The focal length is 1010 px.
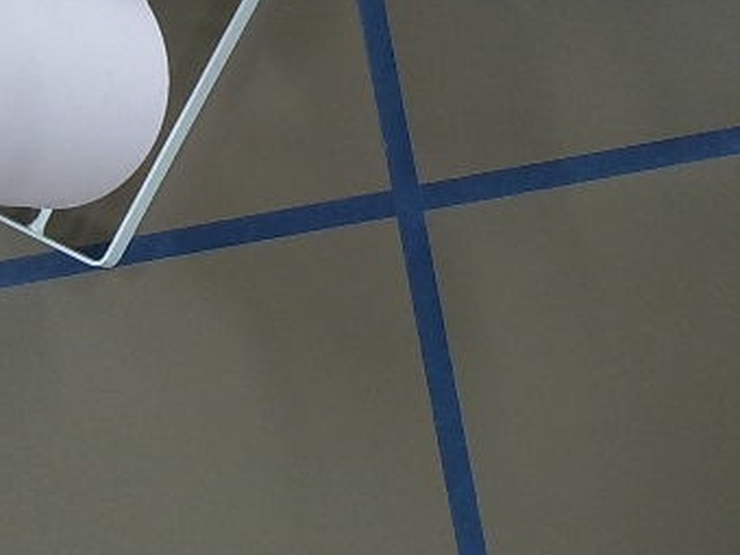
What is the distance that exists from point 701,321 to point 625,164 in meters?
0.062

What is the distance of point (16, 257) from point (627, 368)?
22.6 cm

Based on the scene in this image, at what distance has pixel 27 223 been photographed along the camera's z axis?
37.4 centimetres

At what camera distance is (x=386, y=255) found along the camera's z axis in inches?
14.47

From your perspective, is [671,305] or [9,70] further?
[671,305]

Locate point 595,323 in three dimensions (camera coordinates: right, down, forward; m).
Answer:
(0.081, 0.016, 0.364)

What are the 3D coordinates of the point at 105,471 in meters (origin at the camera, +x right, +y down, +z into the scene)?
(-0.095, 0.070, 0.368)

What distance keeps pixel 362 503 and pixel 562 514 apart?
0.232 feet

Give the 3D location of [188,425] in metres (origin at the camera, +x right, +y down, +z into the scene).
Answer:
(-0.065, 0.053, 0.368)

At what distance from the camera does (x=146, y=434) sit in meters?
0.368

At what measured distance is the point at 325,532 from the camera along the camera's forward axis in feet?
1.193

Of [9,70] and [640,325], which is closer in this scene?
[9,70]

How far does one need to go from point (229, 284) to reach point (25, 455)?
3.78 inches

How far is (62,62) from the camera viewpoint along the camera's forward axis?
24.5cm

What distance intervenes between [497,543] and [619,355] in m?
0.079

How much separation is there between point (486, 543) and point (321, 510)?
60 mm

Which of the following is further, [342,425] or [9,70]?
[342,425]

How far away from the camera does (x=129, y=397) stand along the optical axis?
36.9 cm

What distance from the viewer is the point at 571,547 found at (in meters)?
0.360

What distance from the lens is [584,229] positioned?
14.39 inches

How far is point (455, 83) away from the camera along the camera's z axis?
37.0 centimetres
